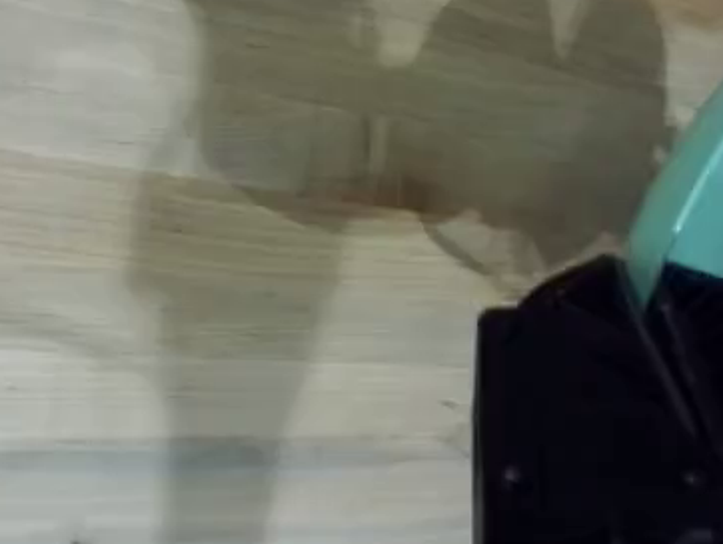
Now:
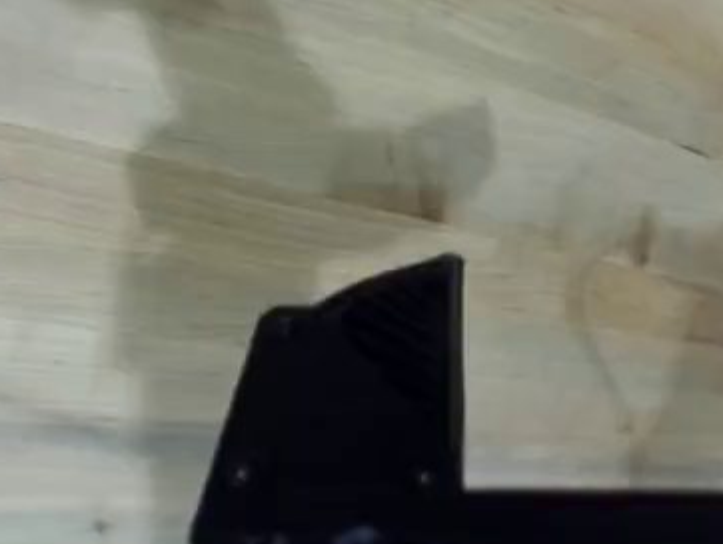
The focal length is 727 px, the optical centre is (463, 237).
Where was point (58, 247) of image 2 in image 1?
out of view
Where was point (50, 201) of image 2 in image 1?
out of view
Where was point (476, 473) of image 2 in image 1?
hidden
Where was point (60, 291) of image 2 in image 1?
[5, 314]
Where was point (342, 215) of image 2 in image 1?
[315, 212]
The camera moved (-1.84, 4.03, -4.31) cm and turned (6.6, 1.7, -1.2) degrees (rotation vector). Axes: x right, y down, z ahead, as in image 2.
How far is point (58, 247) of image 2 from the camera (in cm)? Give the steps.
Same point in image 1: out of view, so can't triangulate
Depth by eye ≈ 35.2 cm
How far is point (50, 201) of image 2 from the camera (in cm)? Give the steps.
Same point in image 1: out of view, so can't triangulate
Depth by eye ≈ 34.5 cm
